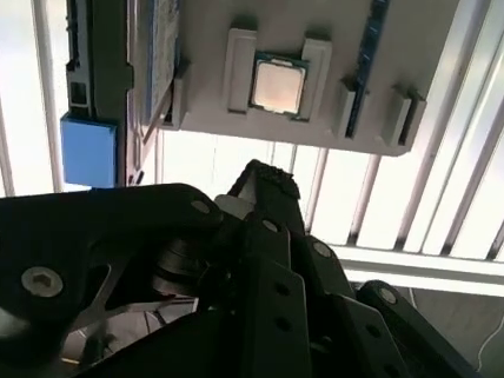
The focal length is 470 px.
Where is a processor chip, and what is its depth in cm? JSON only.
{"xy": [278, 79], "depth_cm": 30.1}
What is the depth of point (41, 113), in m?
0.336
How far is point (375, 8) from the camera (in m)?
0.277
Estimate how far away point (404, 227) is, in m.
0.381
